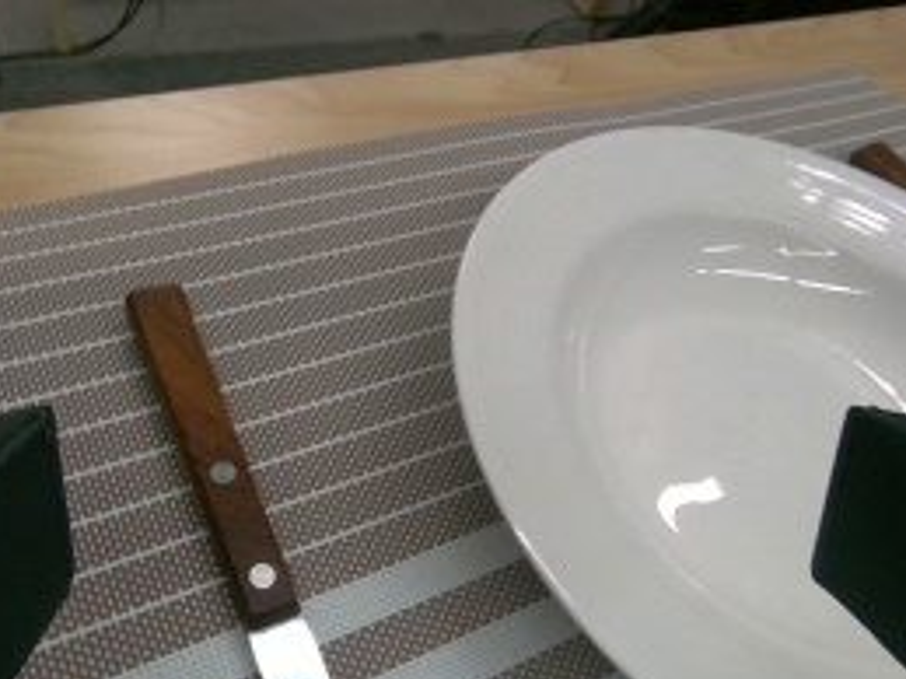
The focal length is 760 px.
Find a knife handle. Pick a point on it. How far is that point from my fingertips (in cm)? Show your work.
Where the fingertips would meet: at (427, 433), depth ≈ 11.2 cm
Knife handle: at (162, 316), depth ≈ 20.5 cm
Forward = object depth - fingertip depth = 20.5 - 11.2 = 9.3 cm
Right of the fingertips ≈ -6.3 cm
Down from the fingertips ≈ -3.0 cm
Straight-line distance = √(forward² + right² + down²) = √(9.3² + (-6.3)² + (-3.0)²) = 11.6 cm
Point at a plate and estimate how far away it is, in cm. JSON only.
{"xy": [718, 292], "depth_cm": 25.0}
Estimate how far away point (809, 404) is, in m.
0.24
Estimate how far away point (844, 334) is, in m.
0.25
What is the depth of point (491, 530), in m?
0.20
